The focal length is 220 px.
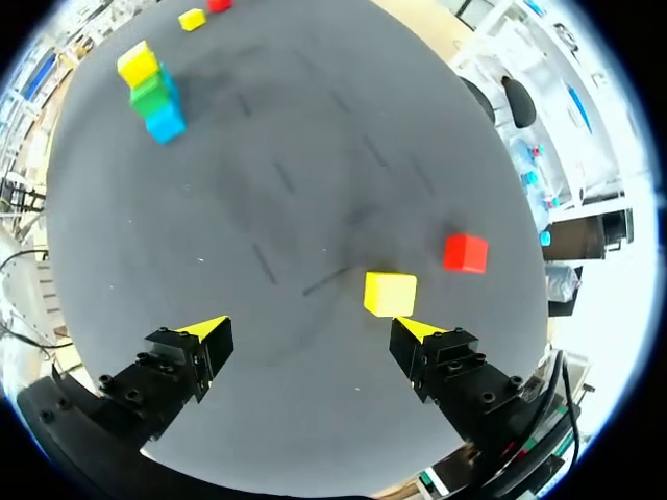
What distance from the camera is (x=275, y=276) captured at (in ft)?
0.555

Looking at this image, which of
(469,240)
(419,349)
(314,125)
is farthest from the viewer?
(314,125)

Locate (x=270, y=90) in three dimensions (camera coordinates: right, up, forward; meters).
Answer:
(-0.049, 0.152, 0.178)

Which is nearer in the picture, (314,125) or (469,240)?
(469,240)

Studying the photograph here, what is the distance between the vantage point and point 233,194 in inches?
6.67

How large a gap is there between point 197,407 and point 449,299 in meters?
0.279

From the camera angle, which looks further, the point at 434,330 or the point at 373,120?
the point at 373,120

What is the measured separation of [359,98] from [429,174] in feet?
0.341

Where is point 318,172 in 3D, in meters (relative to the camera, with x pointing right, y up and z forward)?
(-0.001, 0.058, 0.177)

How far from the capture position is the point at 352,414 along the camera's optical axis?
16.7 cm

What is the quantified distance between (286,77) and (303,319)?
0.768ft

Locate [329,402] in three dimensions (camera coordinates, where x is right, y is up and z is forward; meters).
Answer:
(0.009, -0.149, 0.166)

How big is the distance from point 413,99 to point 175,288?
306 millimetres

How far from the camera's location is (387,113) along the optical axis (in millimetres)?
187

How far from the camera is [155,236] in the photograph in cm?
16.0

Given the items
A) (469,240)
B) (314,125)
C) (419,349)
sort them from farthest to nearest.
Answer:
(314,125) > (469,240) > (419,349)

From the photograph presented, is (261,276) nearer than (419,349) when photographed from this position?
No

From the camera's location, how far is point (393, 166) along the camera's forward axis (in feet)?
0.603

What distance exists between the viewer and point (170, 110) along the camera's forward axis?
0.136 m

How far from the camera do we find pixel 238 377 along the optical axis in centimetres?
16.0

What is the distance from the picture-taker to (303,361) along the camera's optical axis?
167mm

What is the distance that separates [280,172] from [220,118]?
0.289 feet

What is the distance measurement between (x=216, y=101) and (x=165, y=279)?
0.180 metres
